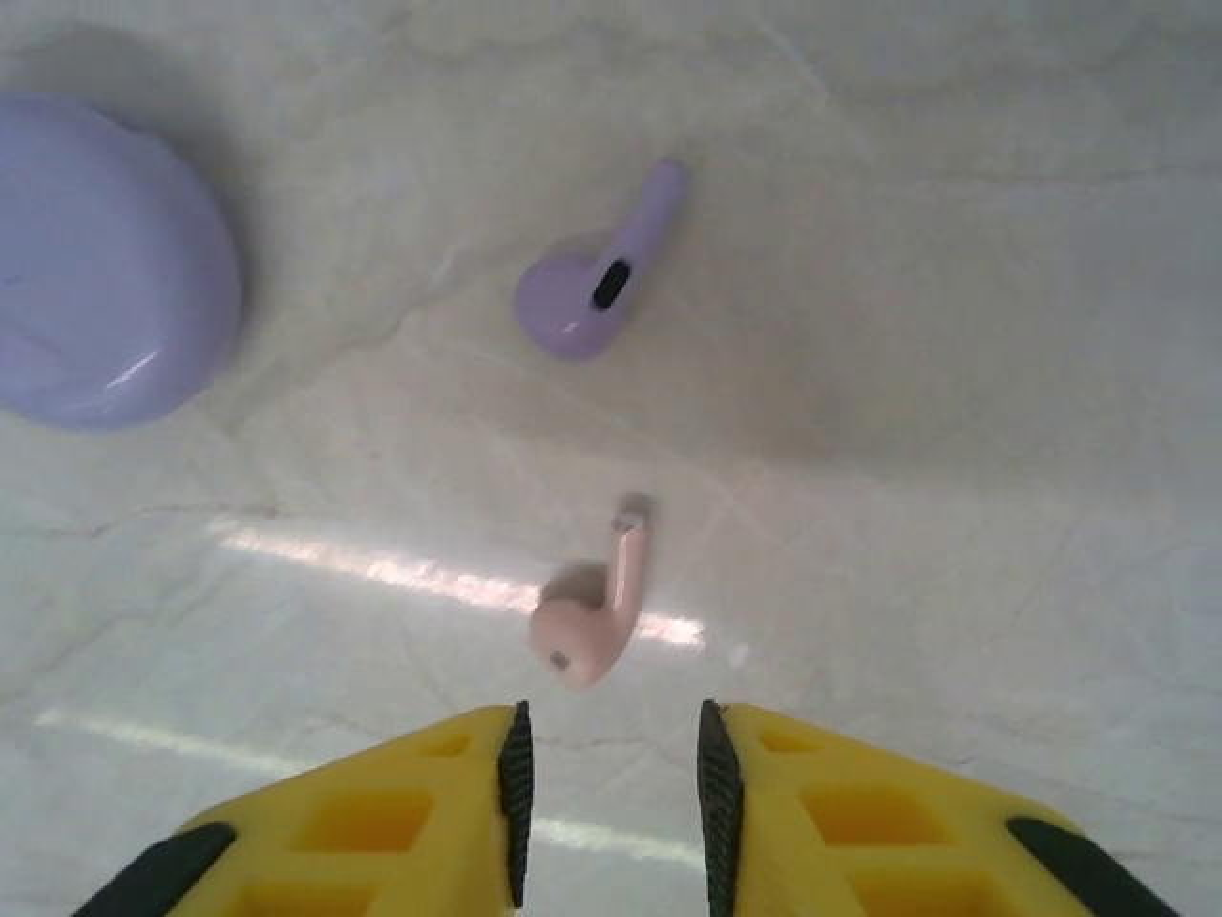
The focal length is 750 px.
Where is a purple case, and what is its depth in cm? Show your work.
Pixel: (107, 270)
Endpoints: (121, 125), (121, 426)
Span in pixels = 426 - 125 = 301 px
True span ~ 4.4 cm
Distance from the camera = focal length * true span / span in pixels = 750 * 4.4 / 301 = 11.0 cm
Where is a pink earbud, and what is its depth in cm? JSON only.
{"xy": [590, 621], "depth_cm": 13.6}
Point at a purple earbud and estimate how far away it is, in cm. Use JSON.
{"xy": [598, 281], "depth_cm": 10.4}
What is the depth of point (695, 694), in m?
0.14
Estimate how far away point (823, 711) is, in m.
0.14
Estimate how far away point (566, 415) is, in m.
0.12
